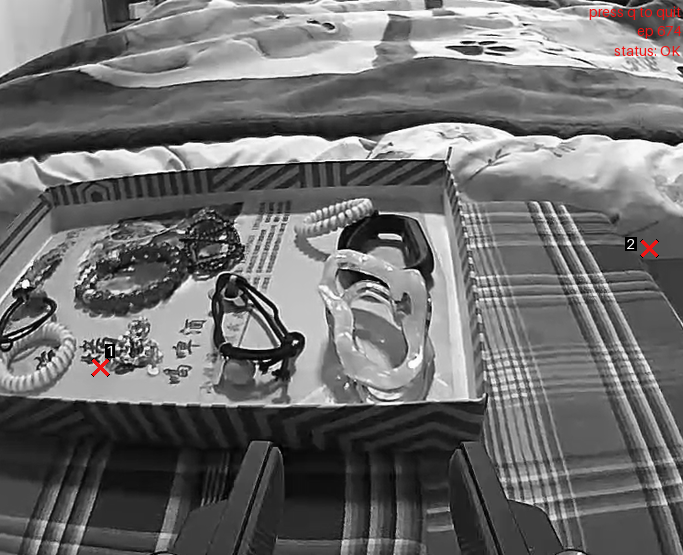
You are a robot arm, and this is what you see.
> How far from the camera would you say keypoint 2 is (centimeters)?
Close to 60.2 centimeters.
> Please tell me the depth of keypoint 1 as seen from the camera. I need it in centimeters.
That's 29.0 centimeters.
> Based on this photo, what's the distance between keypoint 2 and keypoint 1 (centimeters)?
Around 59.6 centimeters.
